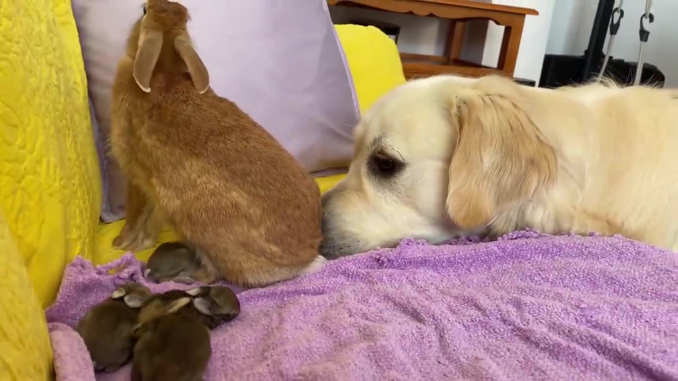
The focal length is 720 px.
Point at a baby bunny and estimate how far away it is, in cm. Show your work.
Pixel: (113, 327)
Edges: (94, 368), (132, 282)
Apparent span = sqrt((132 - 94)^2 + (368 - 282)^2) = 94 px
Actual span: about 9.0 cm
Distance = focal length * actual span / apparent span = 720 * 9.0 / 94 = 68.9 cm
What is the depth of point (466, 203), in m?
0.934
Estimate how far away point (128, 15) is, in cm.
100.3
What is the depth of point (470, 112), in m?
0.942
